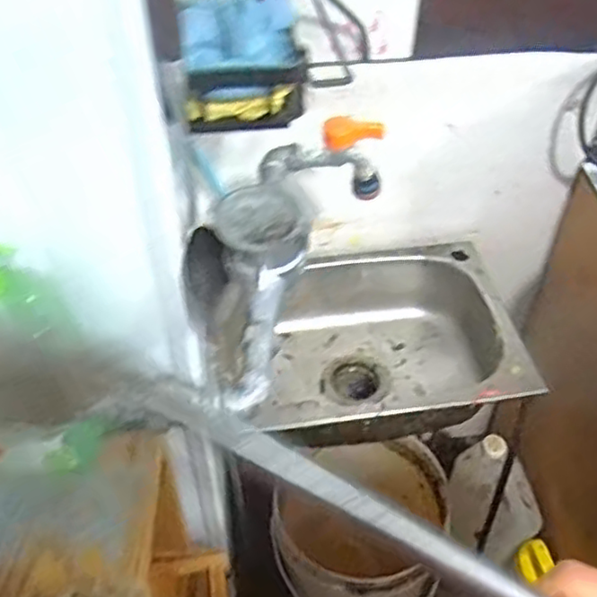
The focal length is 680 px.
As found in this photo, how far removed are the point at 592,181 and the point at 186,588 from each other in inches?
33.12

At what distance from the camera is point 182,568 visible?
0.915 m

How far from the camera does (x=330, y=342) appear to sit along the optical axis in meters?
1.203

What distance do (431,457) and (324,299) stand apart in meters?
0.342

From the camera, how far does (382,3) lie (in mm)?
853

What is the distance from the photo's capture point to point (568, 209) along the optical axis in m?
1.124

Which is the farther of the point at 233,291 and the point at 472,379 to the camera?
the point at 472,379

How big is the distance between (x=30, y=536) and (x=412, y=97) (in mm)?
752

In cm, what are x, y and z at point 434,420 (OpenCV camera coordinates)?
(19.1, 17.1, 95.5)

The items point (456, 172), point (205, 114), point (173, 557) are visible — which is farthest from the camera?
point (456, 172)

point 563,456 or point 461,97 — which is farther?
point 563,456

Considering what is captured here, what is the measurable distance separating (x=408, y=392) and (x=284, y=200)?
0.551m

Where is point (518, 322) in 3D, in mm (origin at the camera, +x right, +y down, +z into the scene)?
(412, 45, 1267)

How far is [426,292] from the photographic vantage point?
1165 millimetres

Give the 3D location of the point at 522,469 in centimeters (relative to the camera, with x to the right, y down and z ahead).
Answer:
(43.5, 33.2, 131.5)

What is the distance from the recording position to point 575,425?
1.146 metres

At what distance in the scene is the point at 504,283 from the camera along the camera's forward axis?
1201 mm

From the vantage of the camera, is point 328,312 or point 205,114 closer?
point 205,114

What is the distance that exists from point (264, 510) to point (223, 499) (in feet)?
0.773

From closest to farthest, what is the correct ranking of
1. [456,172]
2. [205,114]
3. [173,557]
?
[205,114], [173,557], [456,172]

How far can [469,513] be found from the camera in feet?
4.360

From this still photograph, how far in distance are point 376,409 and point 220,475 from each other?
9.99 inches

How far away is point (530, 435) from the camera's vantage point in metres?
1.280
